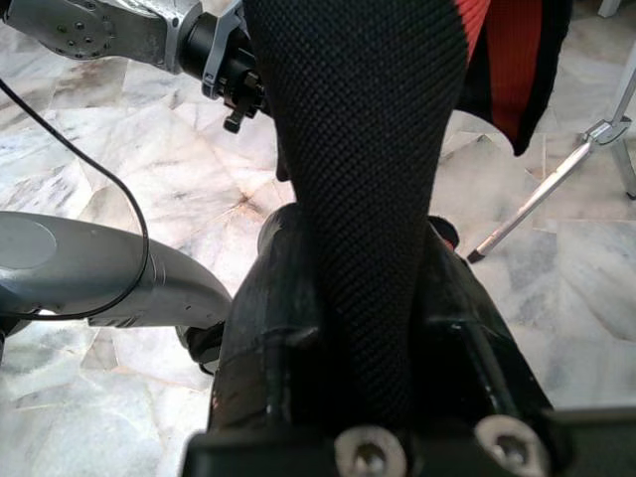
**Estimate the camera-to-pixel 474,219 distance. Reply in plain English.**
I'd estimate 1036 mm.

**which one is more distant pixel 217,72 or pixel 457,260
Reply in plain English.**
That would be pixel 217,72.

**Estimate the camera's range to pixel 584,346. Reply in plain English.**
855 mm or so.

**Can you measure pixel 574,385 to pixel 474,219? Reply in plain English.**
They're about 430 mm apart.

